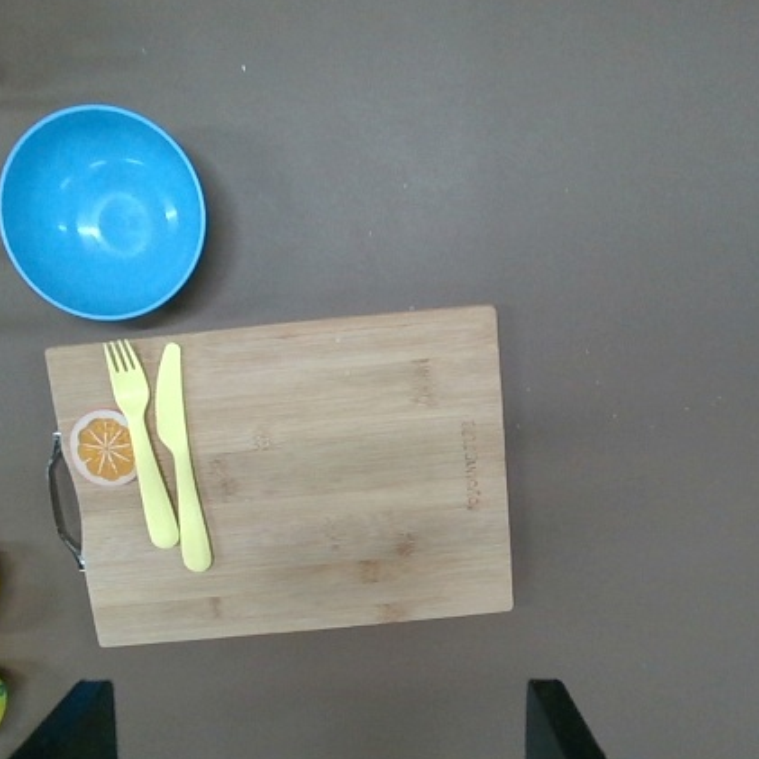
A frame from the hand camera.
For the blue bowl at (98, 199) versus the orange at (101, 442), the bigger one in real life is the blue bowl.
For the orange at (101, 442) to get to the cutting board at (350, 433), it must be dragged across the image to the right.
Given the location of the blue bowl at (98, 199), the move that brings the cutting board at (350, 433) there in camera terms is 18cm to the left, 16cm up and 3cm back.
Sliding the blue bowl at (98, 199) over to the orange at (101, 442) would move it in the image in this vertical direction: down.
